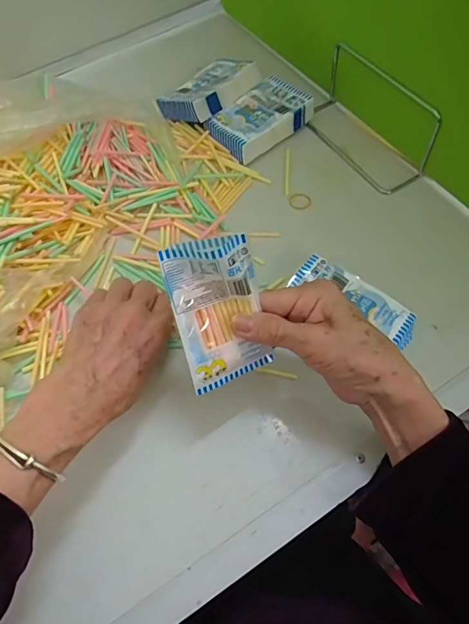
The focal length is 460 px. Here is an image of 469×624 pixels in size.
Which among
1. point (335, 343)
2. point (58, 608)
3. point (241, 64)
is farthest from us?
point (241, 64)

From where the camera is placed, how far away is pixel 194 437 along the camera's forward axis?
35.9 centimetres

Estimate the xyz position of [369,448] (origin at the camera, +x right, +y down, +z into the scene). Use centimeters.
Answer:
(10.4, 10.4, 35.0)

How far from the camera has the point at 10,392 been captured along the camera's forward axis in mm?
377

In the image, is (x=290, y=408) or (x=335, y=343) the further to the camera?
(x=290, y=408)

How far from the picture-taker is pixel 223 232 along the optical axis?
1.488 ft

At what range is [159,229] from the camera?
460 millimetres

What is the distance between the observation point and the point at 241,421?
0.365 m

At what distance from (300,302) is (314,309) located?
0.011m

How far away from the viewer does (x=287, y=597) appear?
1.260 ft

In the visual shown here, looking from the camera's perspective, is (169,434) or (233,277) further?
(169,434)

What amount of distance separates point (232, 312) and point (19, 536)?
0.606 feet

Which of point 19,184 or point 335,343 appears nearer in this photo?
point 335,343

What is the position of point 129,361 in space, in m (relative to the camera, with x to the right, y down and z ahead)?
(-0.074, 0.035, 0.322)

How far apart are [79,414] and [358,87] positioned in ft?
1.389

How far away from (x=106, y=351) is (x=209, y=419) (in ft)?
0.335

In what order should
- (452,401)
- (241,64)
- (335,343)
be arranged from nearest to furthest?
(335,343) < (452,401) < (241,64)

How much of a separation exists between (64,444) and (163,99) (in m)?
0.399

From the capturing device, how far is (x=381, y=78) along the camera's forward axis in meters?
0.445

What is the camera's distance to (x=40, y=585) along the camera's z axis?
32.4 centimetres

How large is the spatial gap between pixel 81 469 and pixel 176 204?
265 millimetres

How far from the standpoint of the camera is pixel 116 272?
440 mm

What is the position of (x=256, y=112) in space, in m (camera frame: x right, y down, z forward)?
(0.024, -0.221, 0.505)
